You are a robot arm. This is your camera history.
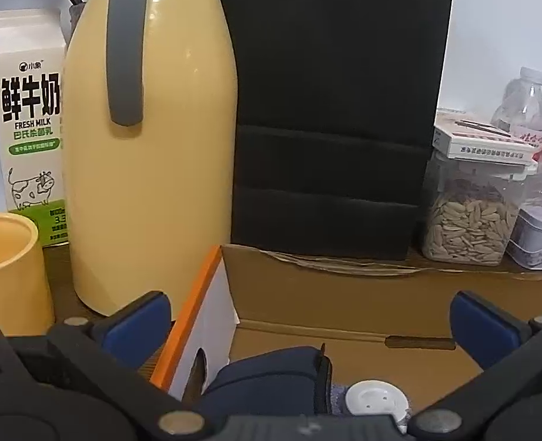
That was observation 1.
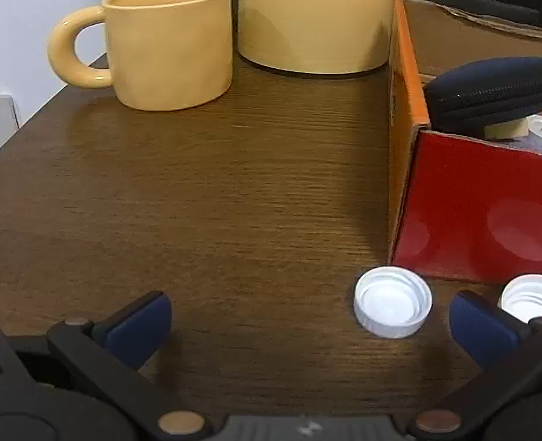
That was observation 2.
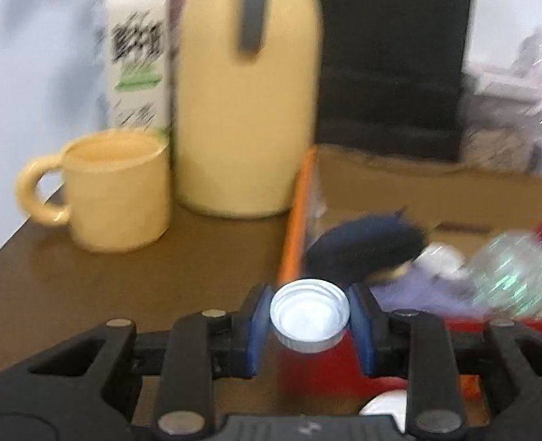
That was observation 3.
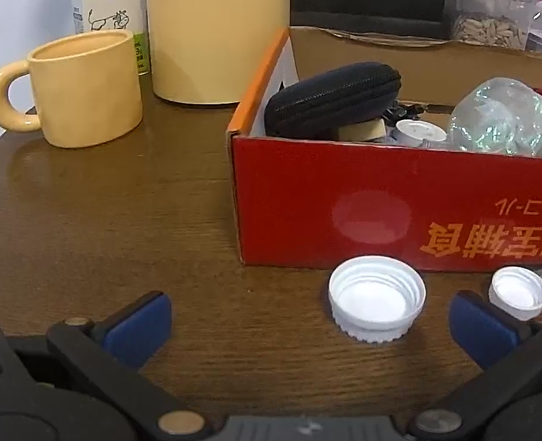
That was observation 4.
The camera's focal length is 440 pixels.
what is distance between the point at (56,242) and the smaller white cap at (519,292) 24.7 cm
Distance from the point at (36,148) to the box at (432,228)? 31.7 cm
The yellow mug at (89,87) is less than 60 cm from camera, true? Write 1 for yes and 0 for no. 1
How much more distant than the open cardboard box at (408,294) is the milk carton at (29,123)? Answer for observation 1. 4.7 cm
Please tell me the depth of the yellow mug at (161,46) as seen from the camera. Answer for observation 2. 26.6 cm
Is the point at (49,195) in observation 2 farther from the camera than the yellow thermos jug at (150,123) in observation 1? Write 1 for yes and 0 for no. 0
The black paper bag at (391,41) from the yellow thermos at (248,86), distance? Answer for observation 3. 22.1 cm
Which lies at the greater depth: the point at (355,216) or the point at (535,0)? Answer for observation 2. the point at (535,0)
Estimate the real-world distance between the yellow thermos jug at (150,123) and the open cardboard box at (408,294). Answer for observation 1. 21.6 cm
